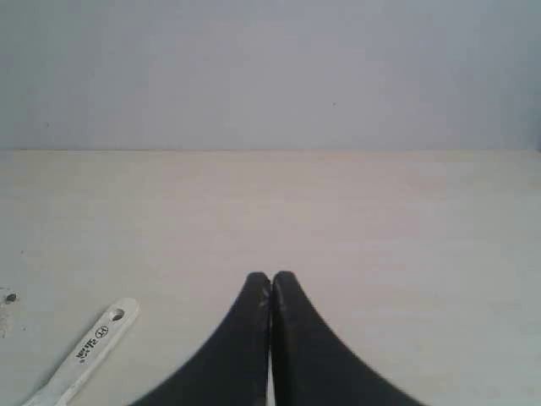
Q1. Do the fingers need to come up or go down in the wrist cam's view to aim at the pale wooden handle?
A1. It's down.

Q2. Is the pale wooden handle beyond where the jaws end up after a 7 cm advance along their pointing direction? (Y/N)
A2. Y

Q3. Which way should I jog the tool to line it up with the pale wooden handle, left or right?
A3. Hmm, left.

